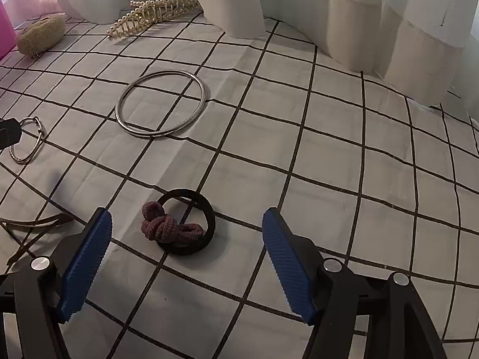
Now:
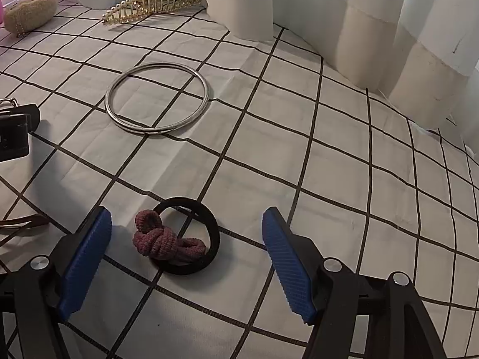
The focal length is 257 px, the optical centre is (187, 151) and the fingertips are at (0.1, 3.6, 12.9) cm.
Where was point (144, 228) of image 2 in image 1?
[149, 217]
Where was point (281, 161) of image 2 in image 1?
[273, 150]
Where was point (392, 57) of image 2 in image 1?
[381, 38]
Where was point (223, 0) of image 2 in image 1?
[214, 5]
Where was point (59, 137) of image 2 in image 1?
[77, 146]
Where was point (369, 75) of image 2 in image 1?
[361, 58]
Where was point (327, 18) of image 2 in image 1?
[314, 8]
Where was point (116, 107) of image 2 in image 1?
[125, 116]
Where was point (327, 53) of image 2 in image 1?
[320, 41]
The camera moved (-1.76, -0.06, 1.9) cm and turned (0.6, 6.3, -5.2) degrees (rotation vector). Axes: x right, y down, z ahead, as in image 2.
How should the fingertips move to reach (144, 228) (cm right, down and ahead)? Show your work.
In image 1: (149, 217)
Lens distortion: small
Corrected for the turn = (149, 217) rotated by (-0.6, -6.3, 5.2) degrees = (113, 216)
Disparity in x = 113 - 144 = -31 px
Pixels from centre = 113 - 187 = -74 px
Depth = (focal length · move right - pixels from centre · move ahead) / disparity = (257 · (-1.76) - (-74) · 1.9) / (-31) = (-452.32 - (-140.6)) / (-31) = -311.72 / (-31) = 10.1 cm
Right of the camera ≈ -1.8 cm
Down from the camera ≈ 3.1 cm
Offset = (right, down, depth) - fingertips = (-1.8, 3.1, 10.1) - (0.1, 3.6, 12.9) = (-1.9, -0.5, -2.8) cm
Is that point where the fingertips would close? maybe
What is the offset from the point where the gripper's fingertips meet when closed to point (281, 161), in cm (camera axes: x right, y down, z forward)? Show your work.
In image 1: (273, 150)
Lens distortion: small
Corrected for the turn = (273, 150) rotated by (-0.6, -6.3, 5.2) degrees = (242, 159)
Disparity in x = 242 - 281 = -39 px
Pixels from centre = 242 - 187 = 55 px
Depth = (focal length · move right - pixels from centre · move ahead) / disparity = (257 · (-1.76) - 55 · 1.9) / (-39) = (-452.32 - 104.5) / (-39) = -556.82 / (-39) = 14.3 cm
Right of the camera ≈ 5.5 cm
Down from the camera ≈ 0.6 cm
Offset = (right, down, depth) - fingertips = (5.5, 0.6, 14.3) - (0.1, 3.6, 12.9) = (5.4, -3.0, 1.4) cm
Is that point where the fingertips would close? no
